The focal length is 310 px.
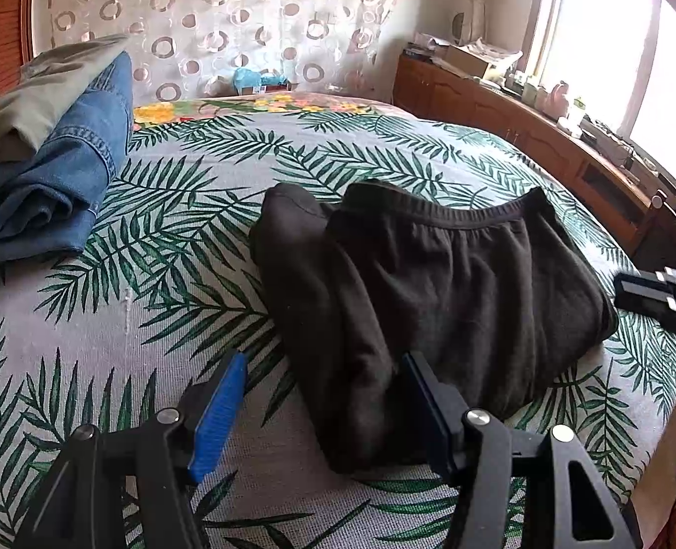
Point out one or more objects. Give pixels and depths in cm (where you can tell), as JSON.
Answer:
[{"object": "palm-leaf bedspread", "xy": [172, 257], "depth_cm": 15.9}, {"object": "wooden cabinet", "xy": [530, 133], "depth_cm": 114.6}, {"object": "grey-green garment", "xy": [23, 103]}, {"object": "black pants", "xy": [431, 292], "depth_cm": 13.6}]

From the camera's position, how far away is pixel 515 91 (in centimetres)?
136.6

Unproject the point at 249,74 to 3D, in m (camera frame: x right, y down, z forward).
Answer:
(-0.508, -1.200, 1.505)

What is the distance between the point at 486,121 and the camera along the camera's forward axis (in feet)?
4.456

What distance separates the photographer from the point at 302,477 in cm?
9.6

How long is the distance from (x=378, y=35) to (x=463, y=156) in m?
1.942

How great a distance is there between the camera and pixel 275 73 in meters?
1.619

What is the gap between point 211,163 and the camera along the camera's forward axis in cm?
23.4

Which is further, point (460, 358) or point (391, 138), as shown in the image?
point (391, 138)

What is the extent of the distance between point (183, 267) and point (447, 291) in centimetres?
13.9

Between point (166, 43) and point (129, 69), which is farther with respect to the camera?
point (166, 43)

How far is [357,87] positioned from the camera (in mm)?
1846

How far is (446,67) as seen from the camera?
149.6 cm

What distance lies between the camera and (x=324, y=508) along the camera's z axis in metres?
0.089

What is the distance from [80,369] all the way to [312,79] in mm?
2087

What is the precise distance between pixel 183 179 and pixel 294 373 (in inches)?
7.08

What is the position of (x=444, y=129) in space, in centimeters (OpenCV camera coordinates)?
(15.5, -20.9, 39.1)

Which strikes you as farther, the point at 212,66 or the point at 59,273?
the point at 212,66
